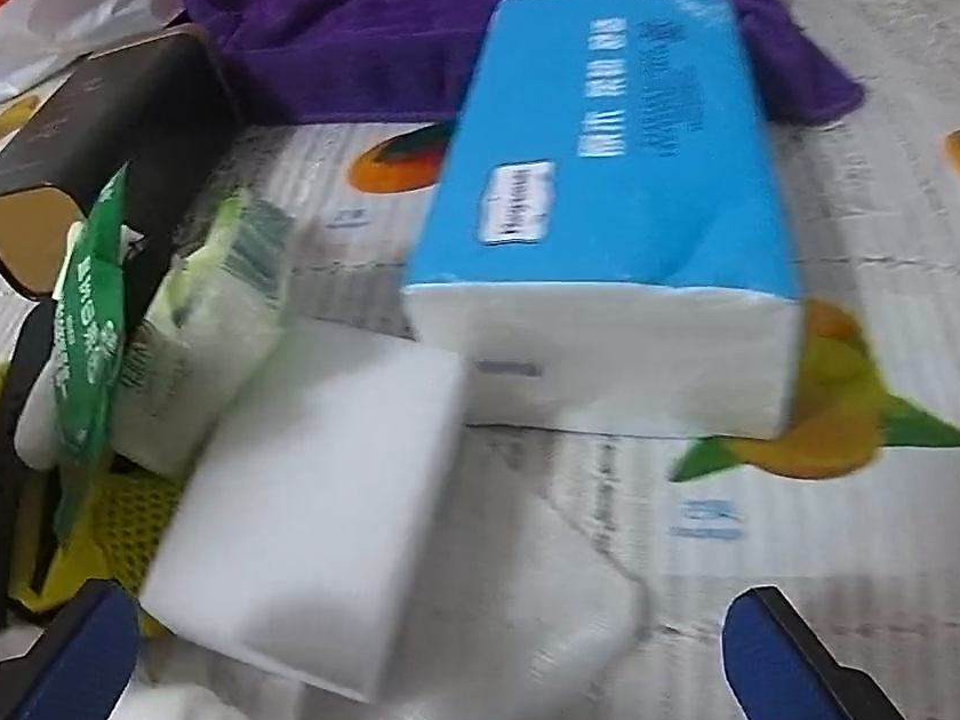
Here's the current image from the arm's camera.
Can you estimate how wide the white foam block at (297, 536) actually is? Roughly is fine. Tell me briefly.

Something like 5 cm.

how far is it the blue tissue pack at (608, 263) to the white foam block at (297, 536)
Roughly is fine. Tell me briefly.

Roughly 8 cm in a straight line.

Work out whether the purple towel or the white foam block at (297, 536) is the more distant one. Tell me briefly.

Looks like the purple towel.

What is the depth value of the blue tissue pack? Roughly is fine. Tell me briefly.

About 14 cm.

